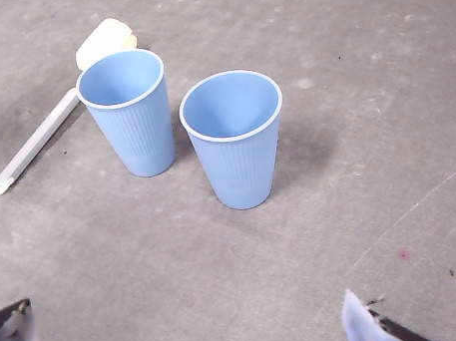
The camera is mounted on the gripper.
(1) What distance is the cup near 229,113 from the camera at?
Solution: around 40.7 cm
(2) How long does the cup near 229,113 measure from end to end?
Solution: around 11.6 cm
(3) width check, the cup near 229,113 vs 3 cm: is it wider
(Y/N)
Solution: Y
